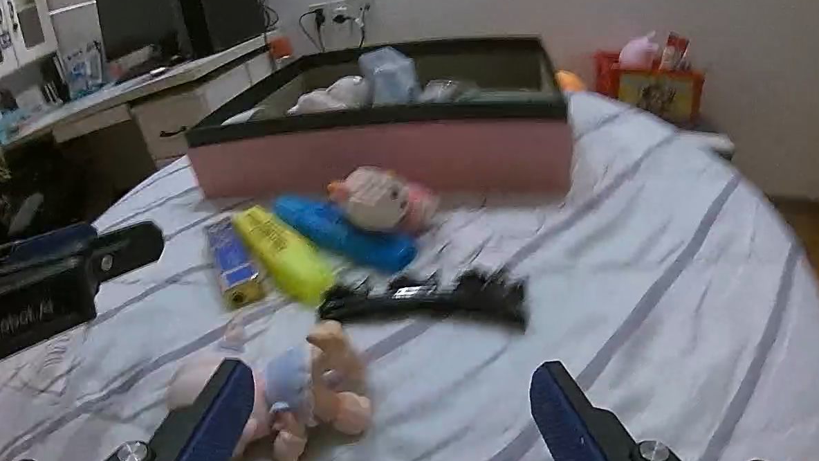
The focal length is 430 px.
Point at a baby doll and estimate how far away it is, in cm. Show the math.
Pixel: (376, 201)
Edges: (335, 182), (428, 223)
Span in the image = √((428 - 335)² + (223 - 182)²) = 102 px
Real span ≈ 5.5 cm
Depth = focal length × real span / span in the image = 430 × 5.5 / 102 = 23.2 cm
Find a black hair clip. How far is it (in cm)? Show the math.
Pixel: (480, 295)
Edges: (327, 291), (525, 300)
Span in the image = √((525 - 327)² + (300 - 291)²) = 198 px
Real span ≈ 8.7 cm
Depth = focal length × real span / span in the image = 430 × 8.7 / 198 = 18.9 cm
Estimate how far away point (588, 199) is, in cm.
23.1
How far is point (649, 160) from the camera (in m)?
0.257
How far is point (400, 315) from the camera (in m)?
0.184
